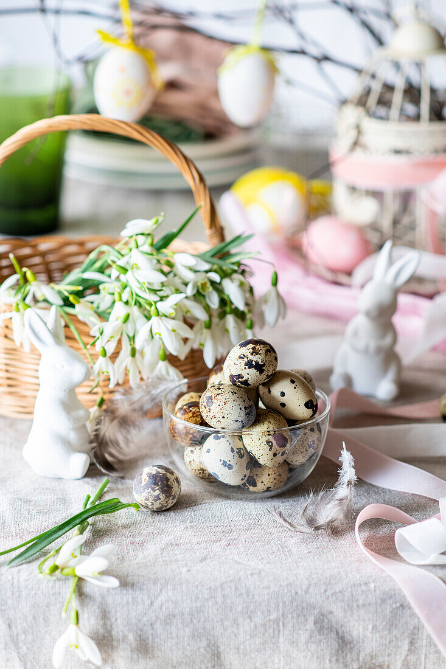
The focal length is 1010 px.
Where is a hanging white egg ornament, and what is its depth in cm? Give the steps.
Pixel: (246, 85)
Edge pixels: (243, 127), (250, 45)
Size in the image = √((250 - 243)² + (127 - 45)²) = 82 px
Physical size ≈ 6.3 cm
Distance from the camera = focal length × physical size / size in the image = 1010 × 6.3 / 82 = 77.6 cm
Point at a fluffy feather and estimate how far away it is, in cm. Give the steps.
Pixel: (125, 422)
Edge pixels: (95, 463), (157, 378)
Size in the image = √((157 - 95)² + (463 - 378)²) = 105 px
Physical size ≈ 6.1 cm
Distance from the camera = focal length × physical size / size in the image = 1010 × 6.1 / 105 = 58.7 cm
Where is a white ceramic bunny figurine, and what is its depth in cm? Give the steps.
Pixel: (57, 404)
Edge pixels: (52, 308), (62, 477)
Size in the image = √((62 - 52)² + (477 - 308)²) = 169 px
Physical size ≈ 9.4 cm
Distance from the camera = focal length × physical size / size in the image = 1010 × 9.4 / 169 = 56.2 cm
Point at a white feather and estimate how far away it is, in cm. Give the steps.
Pixel: (327, 502)
Edge pixels: (300, 531), (355, 472)
Size in the image = √((355 - 300)² + (531 - 472)²) = 81 px
Physical size ≈ 4.2 cm
Distance from the camera = focal length × physical size / size in the image = 1010 × 4.2 / 81 = 52.4 cm
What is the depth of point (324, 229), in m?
0.853
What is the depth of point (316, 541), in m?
0.518
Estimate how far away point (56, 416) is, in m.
0.553
